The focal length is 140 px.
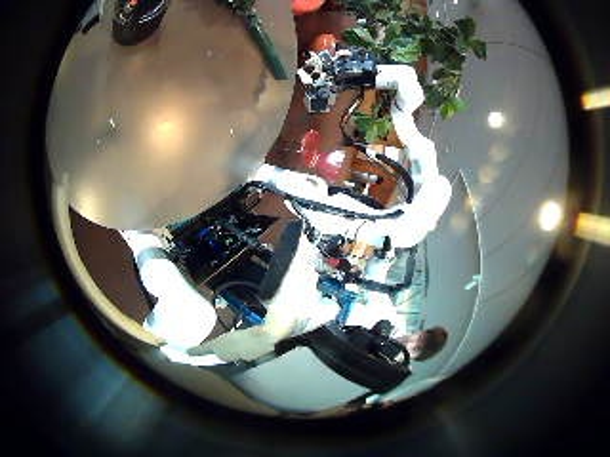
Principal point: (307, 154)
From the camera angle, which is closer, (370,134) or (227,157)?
(227,157)

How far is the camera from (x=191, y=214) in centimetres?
29.1

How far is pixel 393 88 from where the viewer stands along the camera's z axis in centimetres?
36.1

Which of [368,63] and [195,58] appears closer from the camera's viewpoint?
[195,58]

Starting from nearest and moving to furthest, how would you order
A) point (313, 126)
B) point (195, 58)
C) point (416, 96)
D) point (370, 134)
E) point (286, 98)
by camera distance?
point (195, 58) → point (416, 96) → point (286, 98) → point (370, 134) → point (313, 126)

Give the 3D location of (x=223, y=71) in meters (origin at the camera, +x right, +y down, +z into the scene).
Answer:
(-0.214, -0.215, 0.304)

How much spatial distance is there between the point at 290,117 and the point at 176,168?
5.858 feet

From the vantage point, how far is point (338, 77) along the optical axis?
369 mm

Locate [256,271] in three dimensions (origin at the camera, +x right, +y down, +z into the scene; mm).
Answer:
(-286, 652, 638)

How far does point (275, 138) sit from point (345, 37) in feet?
3.462

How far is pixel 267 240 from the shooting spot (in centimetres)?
202.2

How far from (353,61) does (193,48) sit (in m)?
0.393

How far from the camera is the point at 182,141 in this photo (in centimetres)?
25.3

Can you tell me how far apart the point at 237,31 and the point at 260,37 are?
2.82 inches

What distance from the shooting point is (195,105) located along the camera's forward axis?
264 mm

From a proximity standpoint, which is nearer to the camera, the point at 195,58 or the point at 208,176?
the point at 195,58

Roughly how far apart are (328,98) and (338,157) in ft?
4.798

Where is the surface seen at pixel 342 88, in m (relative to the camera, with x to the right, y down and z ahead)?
(0.111, -0.213, 0.429)

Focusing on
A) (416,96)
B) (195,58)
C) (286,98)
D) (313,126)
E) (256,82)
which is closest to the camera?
(195,58)

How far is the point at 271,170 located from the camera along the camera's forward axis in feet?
1.666

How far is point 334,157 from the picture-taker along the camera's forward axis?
5.929ft

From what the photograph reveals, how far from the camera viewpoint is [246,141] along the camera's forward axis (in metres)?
0.432

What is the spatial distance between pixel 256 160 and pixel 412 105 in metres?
0.523
